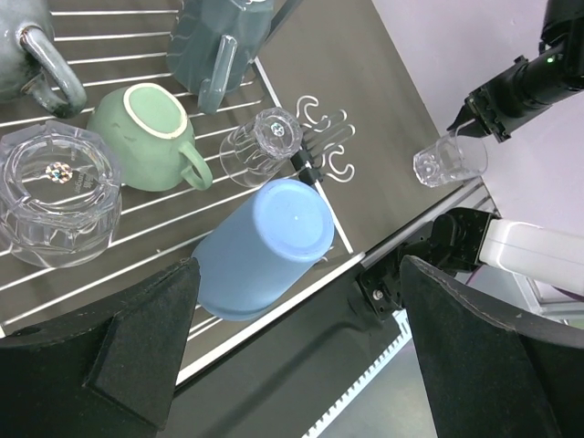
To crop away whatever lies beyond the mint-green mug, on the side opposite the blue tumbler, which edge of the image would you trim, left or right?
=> left
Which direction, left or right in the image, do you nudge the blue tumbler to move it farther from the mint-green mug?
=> right
